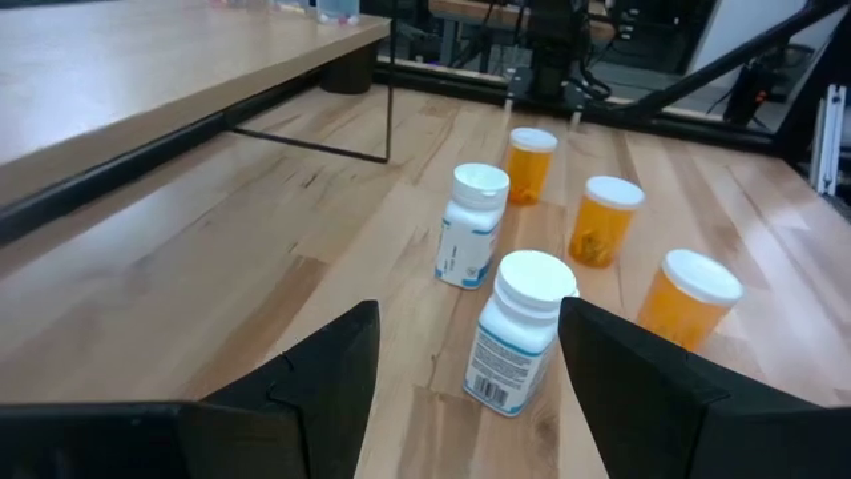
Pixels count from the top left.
- To find the white cap at (x=696, y=273) in a copy of this photo flipped top-to-bottom, should you look on the left or right?
- Right
- If this photo were rotated 90 degrees counterclockwise, would the white bottle at (x=536, y=280) end up above or below the white cap at (x=696, y=273)?
- Below
